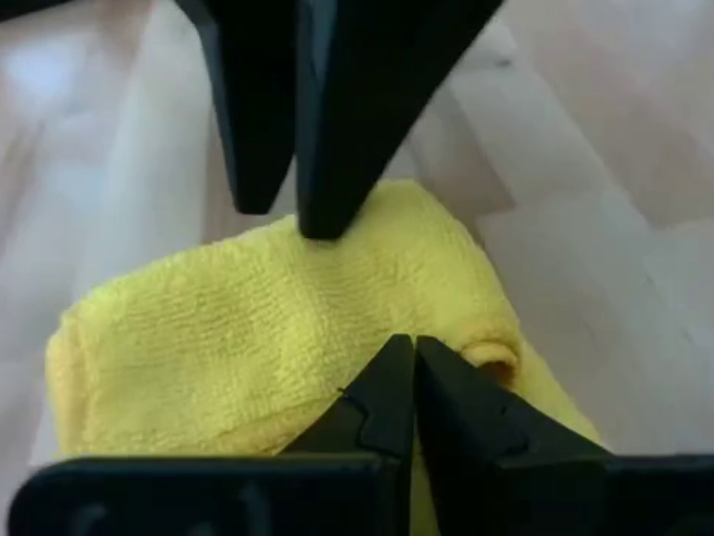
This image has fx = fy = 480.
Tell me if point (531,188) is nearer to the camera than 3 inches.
No.

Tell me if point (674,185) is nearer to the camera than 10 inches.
Yes.

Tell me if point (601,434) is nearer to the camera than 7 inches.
Yes.

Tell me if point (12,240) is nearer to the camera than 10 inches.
Yes.

